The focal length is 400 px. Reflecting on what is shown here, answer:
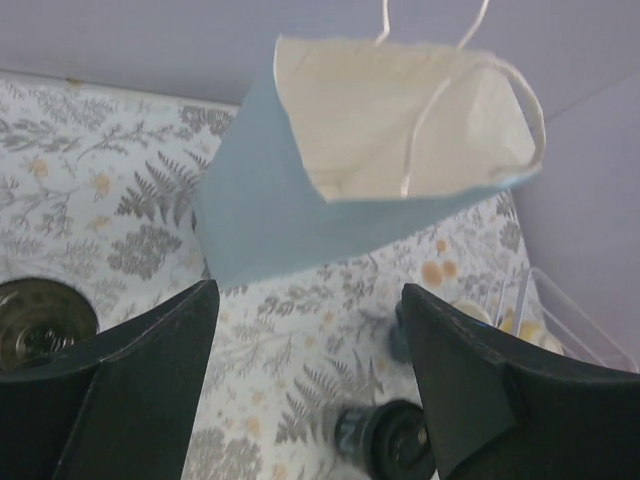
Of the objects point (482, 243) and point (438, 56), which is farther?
point (482, 243)

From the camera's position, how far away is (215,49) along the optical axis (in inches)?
17.30

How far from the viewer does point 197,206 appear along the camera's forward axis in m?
0.425

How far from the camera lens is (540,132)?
741 mm

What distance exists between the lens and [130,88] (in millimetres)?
463

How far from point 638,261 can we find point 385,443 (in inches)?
20.91

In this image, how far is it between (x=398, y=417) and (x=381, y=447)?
0.032 m

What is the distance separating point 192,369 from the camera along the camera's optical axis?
11.9cm

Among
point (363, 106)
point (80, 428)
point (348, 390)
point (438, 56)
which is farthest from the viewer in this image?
point (348, 390)

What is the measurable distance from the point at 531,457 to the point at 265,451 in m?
0.413

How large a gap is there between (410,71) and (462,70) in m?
0.057

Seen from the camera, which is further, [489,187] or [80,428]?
[489,187]

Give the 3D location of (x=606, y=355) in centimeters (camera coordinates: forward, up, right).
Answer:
(65.7, -19.2, 47.5)

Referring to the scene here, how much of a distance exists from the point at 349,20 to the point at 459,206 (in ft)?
0.871

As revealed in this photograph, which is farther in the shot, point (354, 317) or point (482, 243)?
point (482, 243)

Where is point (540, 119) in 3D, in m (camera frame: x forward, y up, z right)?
(0.714, 0.216, 0.396)

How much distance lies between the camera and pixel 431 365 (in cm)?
11.2

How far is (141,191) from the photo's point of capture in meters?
0.433

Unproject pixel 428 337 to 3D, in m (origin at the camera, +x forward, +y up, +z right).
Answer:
(0.116, -0.028, 0.032)

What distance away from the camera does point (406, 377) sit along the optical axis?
53.0 centimetres

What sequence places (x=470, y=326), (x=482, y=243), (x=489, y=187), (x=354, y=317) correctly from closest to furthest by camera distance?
(x=470, y=326) < (x=489, y=187) < (x=354, y=317) < (x=482, y=243)

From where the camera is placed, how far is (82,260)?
38.6 centimetres

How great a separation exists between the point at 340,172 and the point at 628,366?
1.890 feet
